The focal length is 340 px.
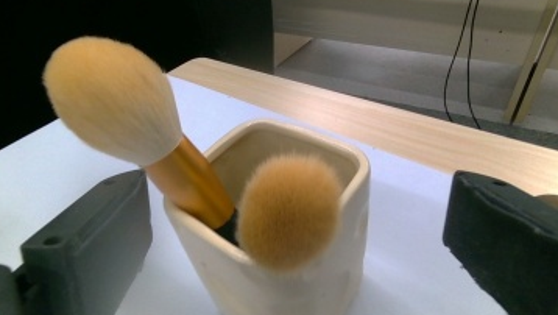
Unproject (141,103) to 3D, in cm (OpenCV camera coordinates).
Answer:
(-5.0, -1.9, 12.1)

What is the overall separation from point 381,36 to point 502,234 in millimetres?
1445

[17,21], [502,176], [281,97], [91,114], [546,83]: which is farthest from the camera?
[546,83]

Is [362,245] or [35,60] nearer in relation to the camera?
[362,245]

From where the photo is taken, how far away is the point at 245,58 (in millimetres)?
1264

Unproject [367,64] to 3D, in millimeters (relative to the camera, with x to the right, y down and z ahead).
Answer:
(428, -452, 1676)

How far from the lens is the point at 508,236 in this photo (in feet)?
0.237

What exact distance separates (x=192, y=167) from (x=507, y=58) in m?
1.391

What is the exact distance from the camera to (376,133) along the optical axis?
1.247ft

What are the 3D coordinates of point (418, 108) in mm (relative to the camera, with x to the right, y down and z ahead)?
(585, -206, 1449)

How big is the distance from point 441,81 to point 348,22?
455 mm

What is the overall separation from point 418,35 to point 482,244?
139.6cm

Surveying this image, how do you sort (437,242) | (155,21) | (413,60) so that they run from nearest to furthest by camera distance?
(437,242) < (155,21) < (413,60)

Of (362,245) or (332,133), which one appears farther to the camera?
(332,133)

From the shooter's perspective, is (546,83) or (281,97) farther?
(546,83)

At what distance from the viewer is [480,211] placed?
80 mm

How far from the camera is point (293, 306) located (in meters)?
0.144

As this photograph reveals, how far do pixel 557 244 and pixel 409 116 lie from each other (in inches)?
13.91

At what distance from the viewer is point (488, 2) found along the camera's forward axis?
113.1 cm

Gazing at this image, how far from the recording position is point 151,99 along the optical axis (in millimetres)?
124

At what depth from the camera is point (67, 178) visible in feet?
1.151

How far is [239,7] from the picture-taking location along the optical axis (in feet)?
3.787

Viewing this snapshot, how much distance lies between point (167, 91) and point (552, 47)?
4.566 ft
